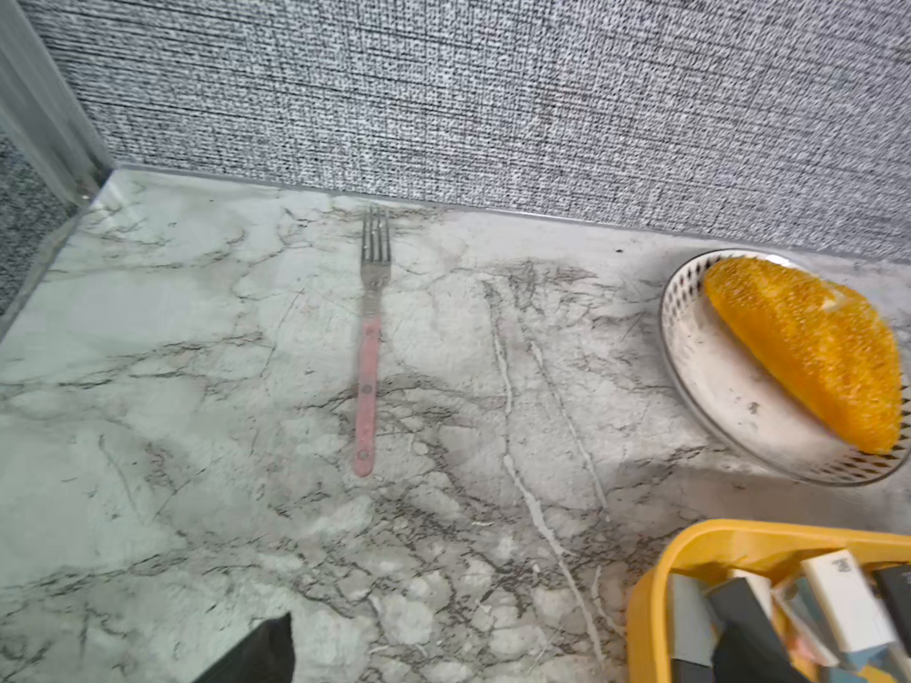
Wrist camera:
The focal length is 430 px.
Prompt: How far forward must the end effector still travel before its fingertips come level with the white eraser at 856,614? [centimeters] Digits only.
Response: 9.4

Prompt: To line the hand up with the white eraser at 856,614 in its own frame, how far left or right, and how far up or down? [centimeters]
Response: right by 19.3; down by 11.4

